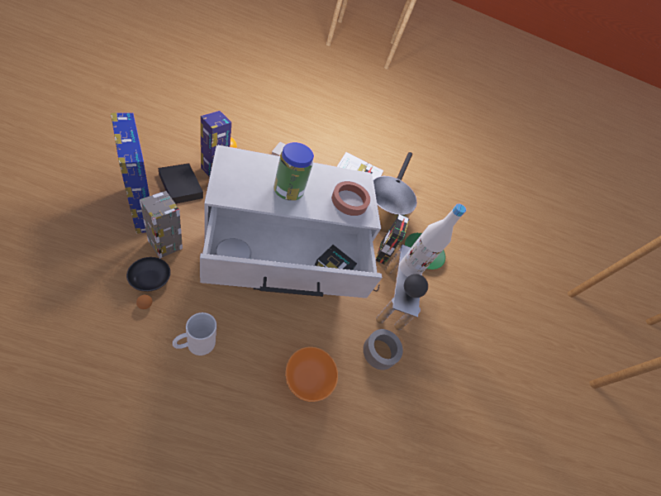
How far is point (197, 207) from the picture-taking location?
1255mm

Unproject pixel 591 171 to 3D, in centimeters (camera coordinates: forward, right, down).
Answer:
(219.9, 157.9, -46.3)

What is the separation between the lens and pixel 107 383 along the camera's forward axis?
88.5cm

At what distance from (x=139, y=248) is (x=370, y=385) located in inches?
31.88

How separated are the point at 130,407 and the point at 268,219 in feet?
1.857

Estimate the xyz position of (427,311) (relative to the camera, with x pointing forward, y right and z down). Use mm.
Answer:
(1270, 340, 221)

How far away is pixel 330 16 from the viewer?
2.458m

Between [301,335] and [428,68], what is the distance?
2094 millimetres

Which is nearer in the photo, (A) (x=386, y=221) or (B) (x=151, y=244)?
(B) (x=151, y=244)

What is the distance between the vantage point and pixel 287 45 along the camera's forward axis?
2.071 metres

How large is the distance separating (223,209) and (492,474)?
1035mm

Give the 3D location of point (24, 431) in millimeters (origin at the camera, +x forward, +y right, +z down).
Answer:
(791, -667, 399)

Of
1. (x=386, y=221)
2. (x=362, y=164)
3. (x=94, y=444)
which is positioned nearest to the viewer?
(x=94, y=444)

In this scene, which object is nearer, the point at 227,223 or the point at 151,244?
the point at 227,223

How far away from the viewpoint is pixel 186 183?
1260 millimetres

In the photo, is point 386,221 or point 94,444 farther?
point 386,221

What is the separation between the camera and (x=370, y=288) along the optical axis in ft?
2.951

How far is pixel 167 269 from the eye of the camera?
1.076 metres

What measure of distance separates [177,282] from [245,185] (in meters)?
0.402

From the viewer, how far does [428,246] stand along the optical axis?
103.8 centimetres

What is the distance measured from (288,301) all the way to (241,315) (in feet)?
0.498

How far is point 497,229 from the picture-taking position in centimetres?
163.6

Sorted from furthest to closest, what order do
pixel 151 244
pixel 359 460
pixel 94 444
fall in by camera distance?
pixel 151 244, pixel 359 460, pixel 94 444
